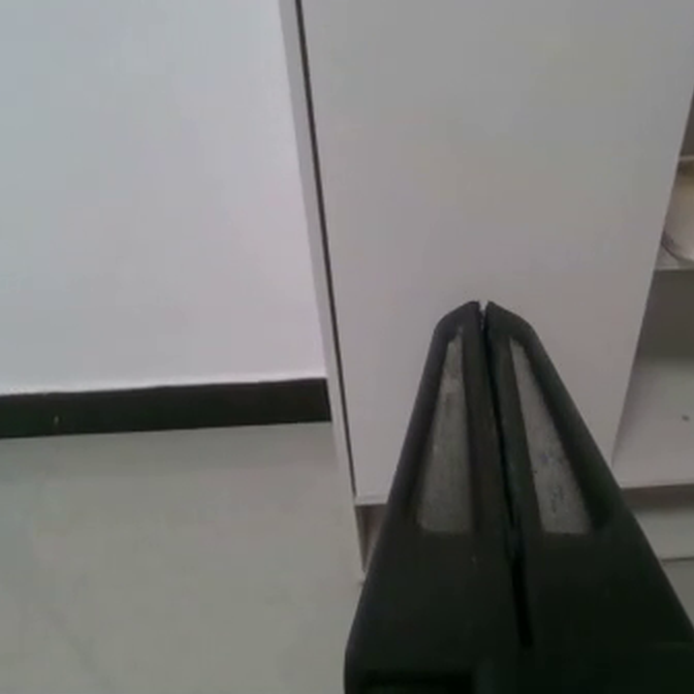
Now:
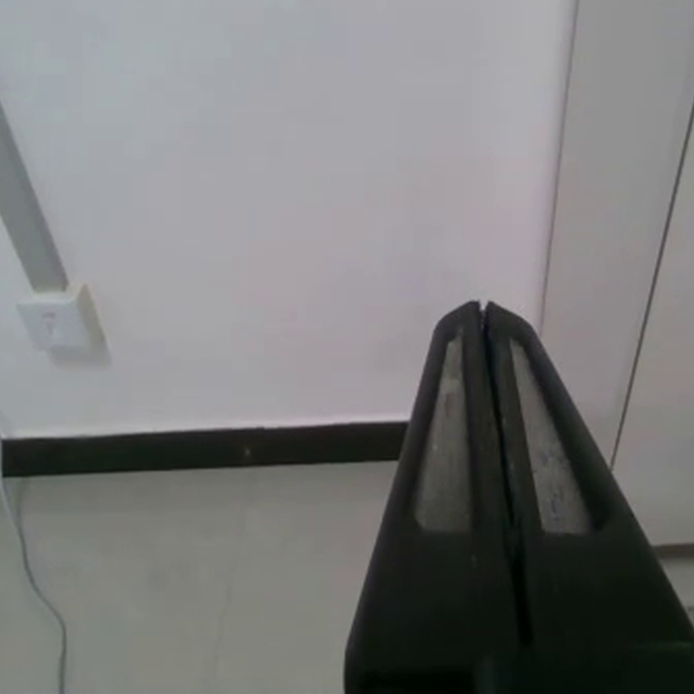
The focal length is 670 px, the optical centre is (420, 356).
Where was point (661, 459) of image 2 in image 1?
[394, 396]
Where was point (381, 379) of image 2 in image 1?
[176, 337]
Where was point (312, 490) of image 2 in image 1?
[114, 459]
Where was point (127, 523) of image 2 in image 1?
out of view
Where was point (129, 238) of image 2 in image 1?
out of view
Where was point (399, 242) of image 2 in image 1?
[162, 184]
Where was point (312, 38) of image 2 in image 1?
out of view
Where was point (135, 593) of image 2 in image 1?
out of view
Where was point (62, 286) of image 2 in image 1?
out of view
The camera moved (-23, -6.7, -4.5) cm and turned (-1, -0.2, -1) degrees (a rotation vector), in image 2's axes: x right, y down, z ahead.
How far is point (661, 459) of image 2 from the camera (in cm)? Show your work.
Same point in image 1: (394, 396)
Lens distortion: small
With the camera's turn undone = (394, 396) rotated by (1, 0.2, 1) degrees = (396, 384)
Shift in x = 396 − 661 = -265 px
Pixels from centre = 396 − 420 = -24 px
Depth = (focal length × move right − pixels from centre × move ahead) ÷ shift = (670 × (-23) − (-24) × (-4.5)) ÷ (-265) = (-15410 − 108) ÷ (-265) = -15518 ÷ (-265) = 58.6 cm
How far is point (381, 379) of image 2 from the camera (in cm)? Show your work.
Same point in image 1: (176, 337)
Lens distortion: small
With the camera's turn undone = (176, 337) rotated by (1, 0.2, 1) degrees = (179, 321)
Shift in x = 179 − 381 = -202 px
Pixels from centre = 179 − 420 = -241 px
Depth = (focal length × move right − pixels from centre × move ahead) ÷ shift = (670 × (-23) − (-241) × (-4.5)) ÷ (-202) = (-15410 − 1084.5) ÷ (-202) = -16494.5 ÷ (-202) = 81.7 cm
